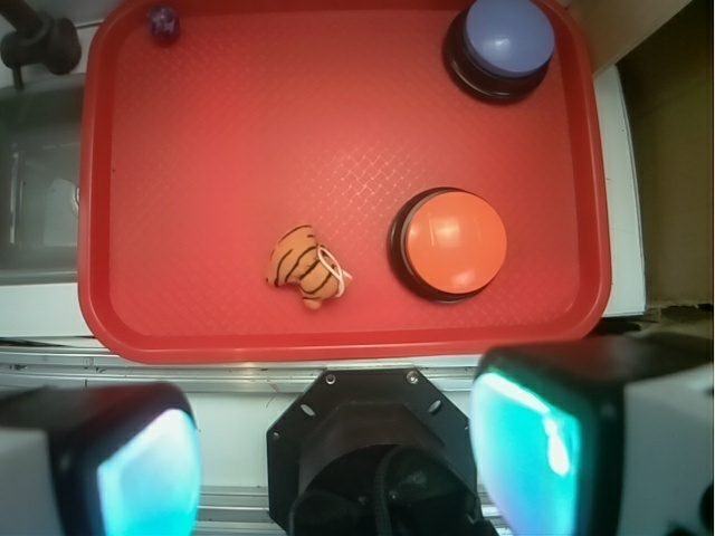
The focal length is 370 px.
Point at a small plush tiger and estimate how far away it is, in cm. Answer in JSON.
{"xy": [306, 267], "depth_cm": 25.2}
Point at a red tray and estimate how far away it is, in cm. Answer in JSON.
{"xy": [245, 123], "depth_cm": 28.7}
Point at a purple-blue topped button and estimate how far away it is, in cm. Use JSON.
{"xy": [505, 42], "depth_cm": 26.8}
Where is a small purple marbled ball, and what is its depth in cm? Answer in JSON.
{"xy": [164, 22], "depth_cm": 27.9}
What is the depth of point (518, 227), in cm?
28.9
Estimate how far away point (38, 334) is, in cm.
27.9
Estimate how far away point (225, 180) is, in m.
0.285
